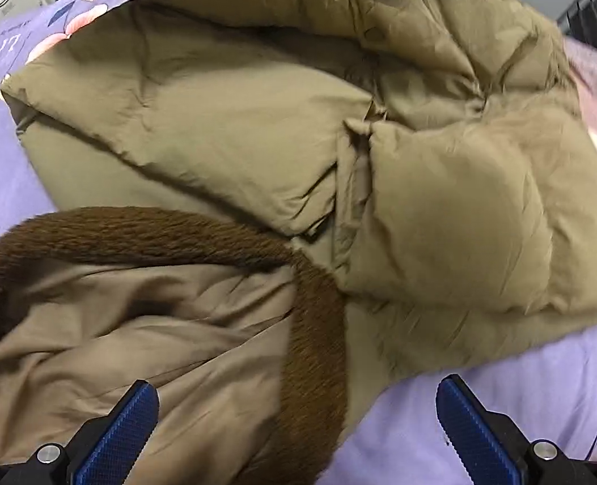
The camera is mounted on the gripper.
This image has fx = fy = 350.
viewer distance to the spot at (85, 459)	6 cm.
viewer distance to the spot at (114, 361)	18 cm.
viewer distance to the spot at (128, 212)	19 cm.
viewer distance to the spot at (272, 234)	25 cm.
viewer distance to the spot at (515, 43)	26 cm.
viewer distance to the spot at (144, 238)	19 cm.
